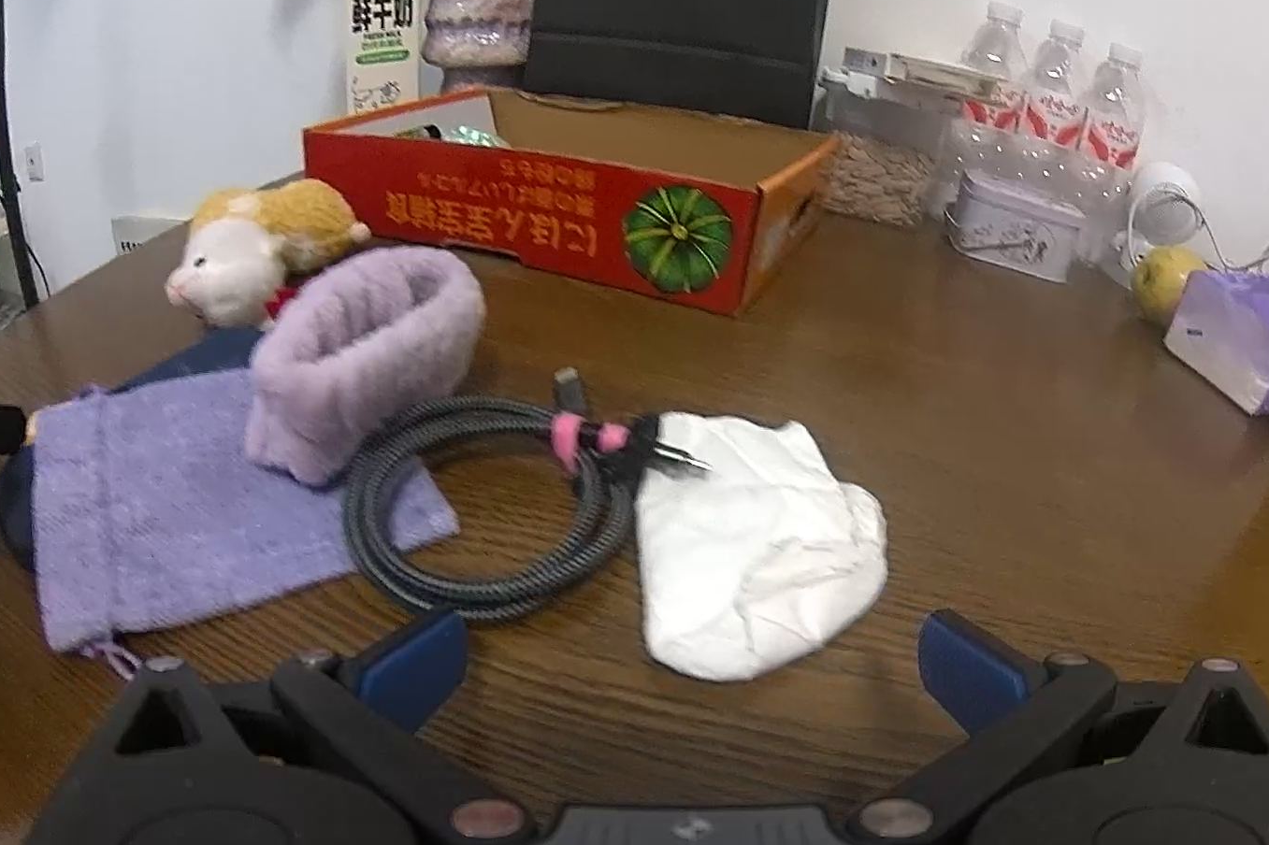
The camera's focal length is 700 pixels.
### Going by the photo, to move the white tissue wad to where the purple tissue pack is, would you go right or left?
right

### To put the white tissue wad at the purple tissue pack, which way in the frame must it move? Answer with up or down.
up

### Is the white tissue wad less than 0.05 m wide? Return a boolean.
false

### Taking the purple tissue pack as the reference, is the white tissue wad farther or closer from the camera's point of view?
closer

